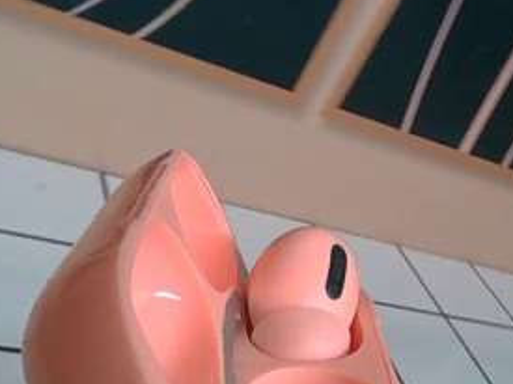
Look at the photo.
> Using the seated earbud as the anchor, say whether the lid is right or left of it in the image.
left
> Does moving the seated earbud to where the lid is mean moving it farther from the camera or closer to the camera?
closer
> Considering only width, is the seated earbud too wide to pass between fingers opened to 0.03 m?
No
